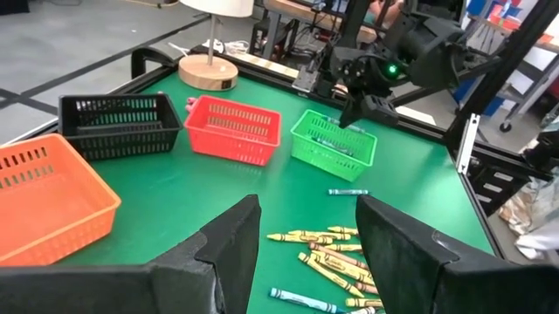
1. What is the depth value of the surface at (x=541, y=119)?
133.2 in
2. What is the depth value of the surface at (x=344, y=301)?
13.3 in
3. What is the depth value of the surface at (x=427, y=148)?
27.8 in
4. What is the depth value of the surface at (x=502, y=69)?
23.3 in
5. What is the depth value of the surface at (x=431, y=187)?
22.7 in
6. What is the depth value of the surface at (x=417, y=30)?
15.5 in
